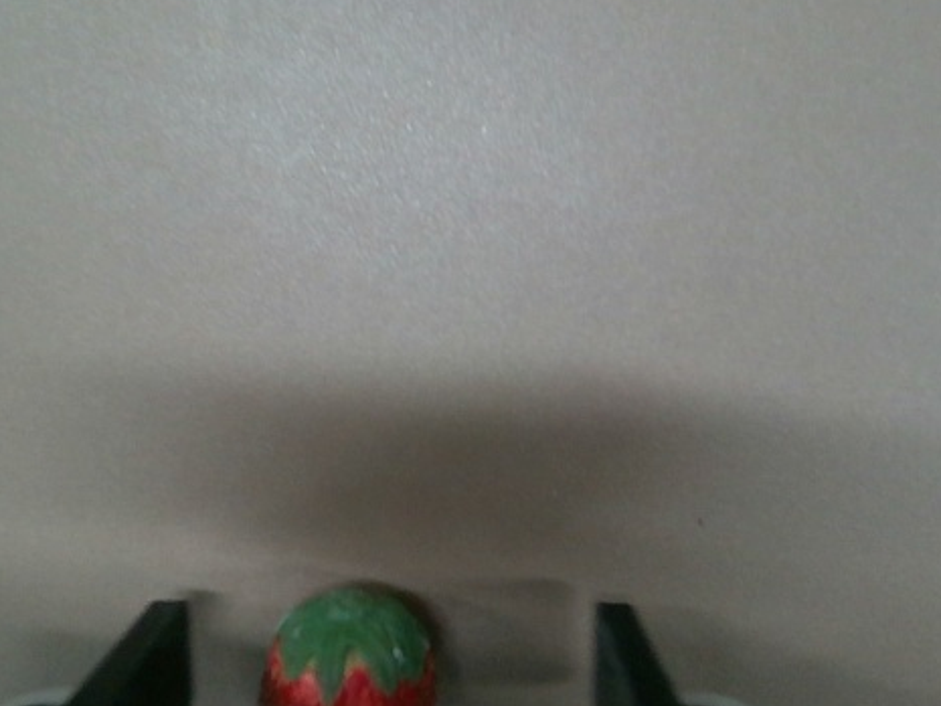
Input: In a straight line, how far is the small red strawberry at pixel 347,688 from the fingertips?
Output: Approx. 31 millimetres
